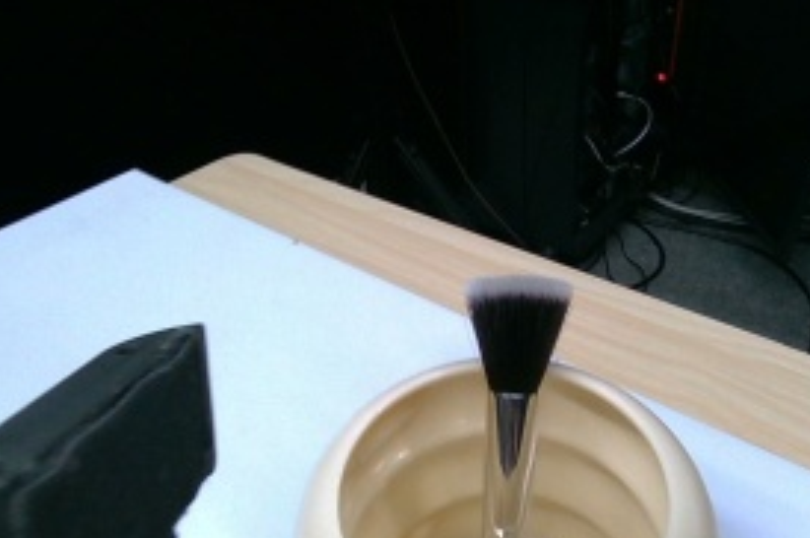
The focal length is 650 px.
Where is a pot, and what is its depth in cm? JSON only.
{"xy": [681, 536], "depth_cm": 14.0}
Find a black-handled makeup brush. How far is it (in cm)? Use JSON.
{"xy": [515, 332], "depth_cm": 16.7}
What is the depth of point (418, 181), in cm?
145.7
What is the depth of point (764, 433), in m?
0.304
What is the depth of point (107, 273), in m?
0.412
